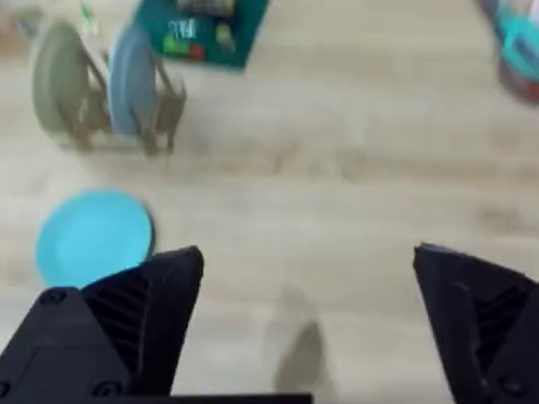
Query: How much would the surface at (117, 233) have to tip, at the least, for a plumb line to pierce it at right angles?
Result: approx. 3 degrees
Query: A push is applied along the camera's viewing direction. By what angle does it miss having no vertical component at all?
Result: approx. 63 degrees
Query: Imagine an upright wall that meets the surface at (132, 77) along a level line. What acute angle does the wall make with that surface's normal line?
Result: approx. 85 degrees
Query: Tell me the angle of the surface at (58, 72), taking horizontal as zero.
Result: approx. 82 degrees
